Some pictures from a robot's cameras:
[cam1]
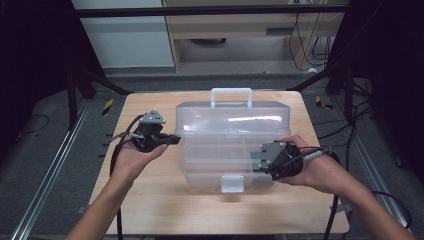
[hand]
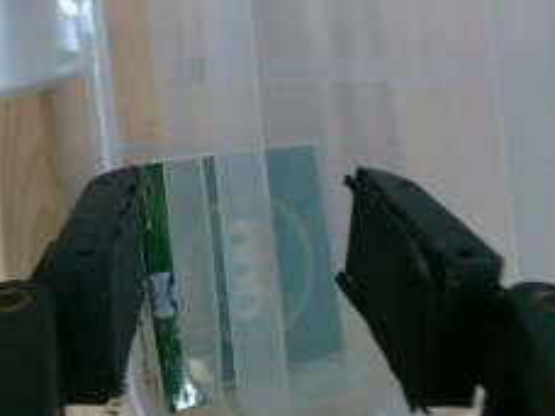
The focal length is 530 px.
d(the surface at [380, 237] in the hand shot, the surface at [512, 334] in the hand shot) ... 3 cm
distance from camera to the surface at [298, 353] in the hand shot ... 20 cm
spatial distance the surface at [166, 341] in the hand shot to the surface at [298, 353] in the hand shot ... 5 cm
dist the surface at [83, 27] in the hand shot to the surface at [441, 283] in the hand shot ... 12 cm
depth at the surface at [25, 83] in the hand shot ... 16 cm
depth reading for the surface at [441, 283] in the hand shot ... 8 cm
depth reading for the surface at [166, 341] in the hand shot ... 18 cm
